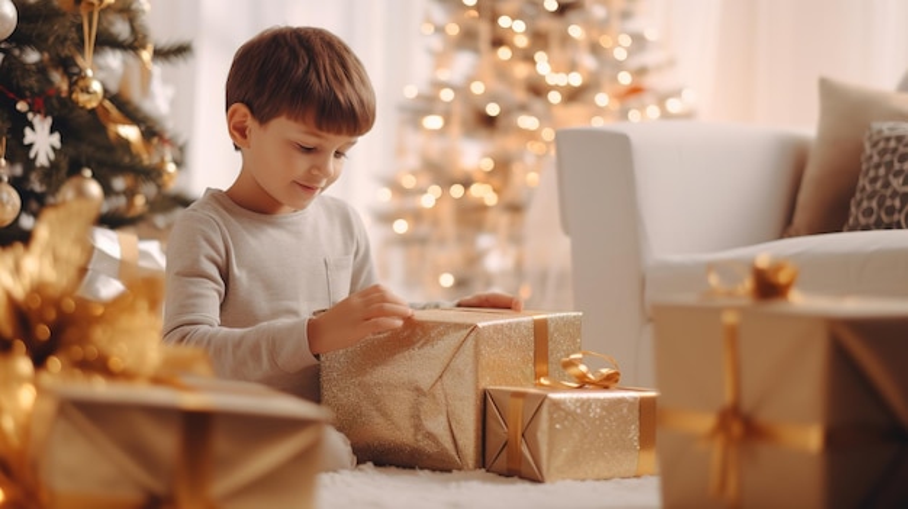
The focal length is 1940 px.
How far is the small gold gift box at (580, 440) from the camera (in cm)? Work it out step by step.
Endpoints: (484, 433), (655, 437)
Physical size ~ 15.2 cm
Size in the image = sqrt((655 - 484)**2 + (437 - 433)**2) = 171 px
Distance from the camera = focal length * physical size / size in the image = 1940 * 15.2 / 171 = 172.4 cm
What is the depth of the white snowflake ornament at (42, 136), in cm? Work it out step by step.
Endpoints: (41, 114), (41, 167)
Physical size ~ 6.1 cm
Size in the image = 167 - 114 = 53 px
Distance from the camera = focal length * physical size / size in the image = 1940 * 6.1 / 53 = 223.3 cm
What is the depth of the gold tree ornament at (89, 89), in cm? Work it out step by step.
Endpoints: (87, 68), (87, 109)
Physical size ~ 4.8 cm
Size in the image = 109 - 68 = 41 px
Distance from the camera = focal length * physical size / size in the image = 1940 * 4.8 / 41 = 227.1 cm
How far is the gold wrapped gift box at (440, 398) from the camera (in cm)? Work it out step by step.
Endpoints: (320, 377), (565, 377)
Physical size ~ 22.6 cm
Size in the image = 565 - 320 = 245 px
Distance from the camera = focal length * physical size / size in the image = 1940 * 22.6 / 245 = 179.0 cm
